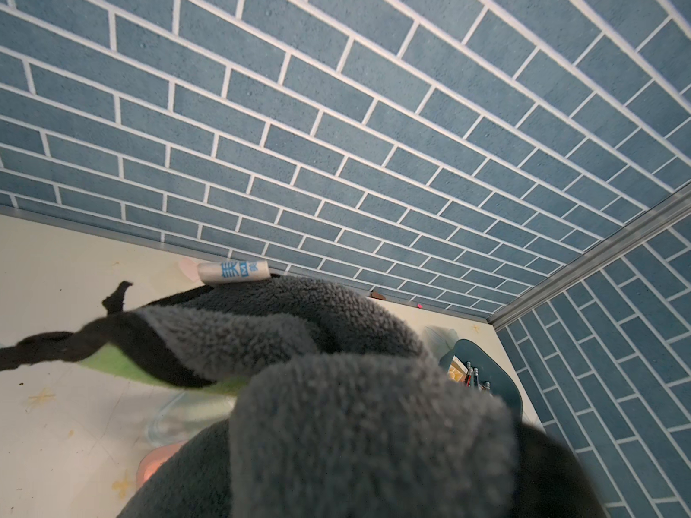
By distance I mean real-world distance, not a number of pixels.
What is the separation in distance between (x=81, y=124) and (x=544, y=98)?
0.64 m

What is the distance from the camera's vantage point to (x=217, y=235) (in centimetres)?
52.7

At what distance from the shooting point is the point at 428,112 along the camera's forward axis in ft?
1.44

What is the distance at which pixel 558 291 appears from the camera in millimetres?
788

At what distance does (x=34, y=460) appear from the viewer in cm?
25.6

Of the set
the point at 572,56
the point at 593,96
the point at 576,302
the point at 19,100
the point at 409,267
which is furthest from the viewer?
the point at 576,302

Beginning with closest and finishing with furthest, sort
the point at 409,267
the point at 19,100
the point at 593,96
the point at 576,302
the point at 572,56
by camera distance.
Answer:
the point at 19,100, the point at 572,56, the point at 593,96, the point at 409,267, the point at 576,302

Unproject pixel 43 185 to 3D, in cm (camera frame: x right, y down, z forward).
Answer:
(-46.9, -10.9, 40.3)

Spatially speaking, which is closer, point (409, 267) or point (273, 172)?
point (273, 172)

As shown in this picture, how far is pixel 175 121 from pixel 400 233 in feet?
1.40

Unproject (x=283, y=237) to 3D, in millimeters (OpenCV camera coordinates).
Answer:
(-124, -38, 558)

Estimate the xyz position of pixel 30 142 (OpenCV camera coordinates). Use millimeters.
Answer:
(-438, -153, 362)

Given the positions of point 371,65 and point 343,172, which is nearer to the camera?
point 371,65

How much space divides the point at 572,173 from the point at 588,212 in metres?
0.12

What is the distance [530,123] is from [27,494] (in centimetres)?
75.5

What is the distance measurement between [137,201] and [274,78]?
0.29m

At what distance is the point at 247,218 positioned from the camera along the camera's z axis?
513 millimetres

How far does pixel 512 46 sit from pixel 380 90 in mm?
162

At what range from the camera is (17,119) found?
34.0cm

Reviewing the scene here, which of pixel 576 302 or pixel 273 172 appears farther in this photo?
pixel 576 302

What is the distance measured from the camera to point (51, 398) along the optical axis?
29.2 centimetres

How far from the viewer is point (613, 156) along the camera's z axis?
0.55 meters

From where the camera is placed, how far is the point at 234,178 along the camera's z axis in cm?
45.3
